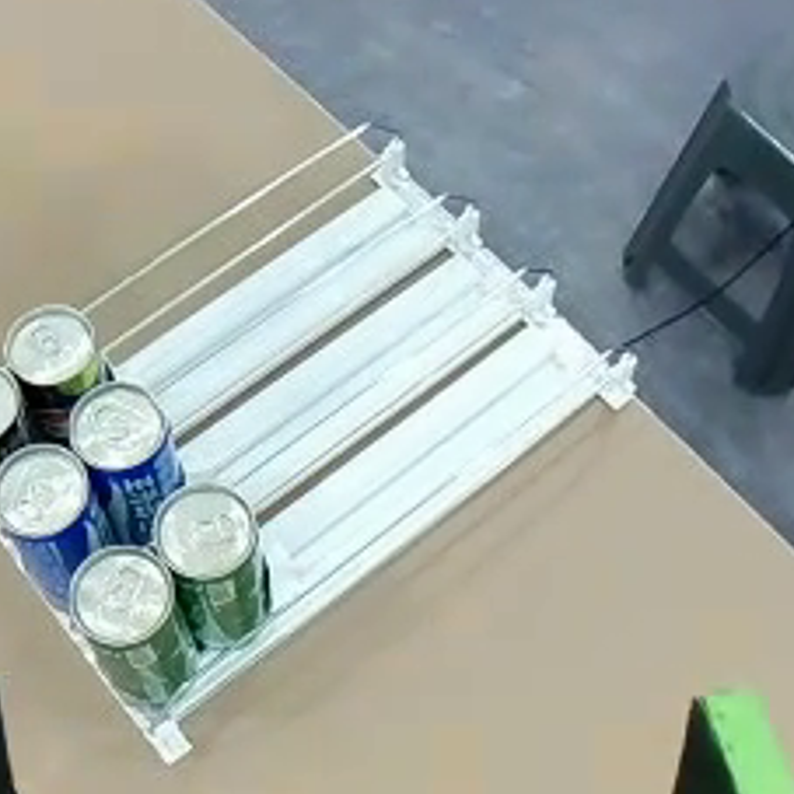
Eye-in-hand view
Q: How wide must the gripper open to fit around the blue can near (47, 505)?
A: 47 millimetres
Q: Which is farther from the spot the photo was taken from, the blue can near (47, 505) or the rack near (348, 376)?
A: the rack
